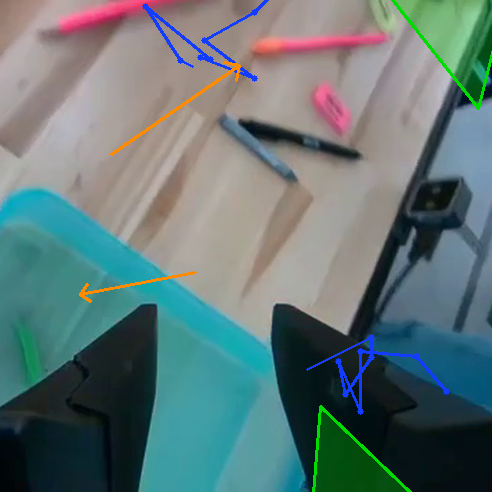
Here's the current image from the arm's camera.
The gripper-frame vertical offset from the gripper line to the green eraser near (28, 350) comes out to 3.8 inches down.
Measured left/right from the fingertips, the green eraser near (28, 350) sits 4.2 inches left.
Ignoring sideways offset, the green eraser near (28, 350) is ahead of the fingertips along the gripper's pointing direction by 5.5 inches.
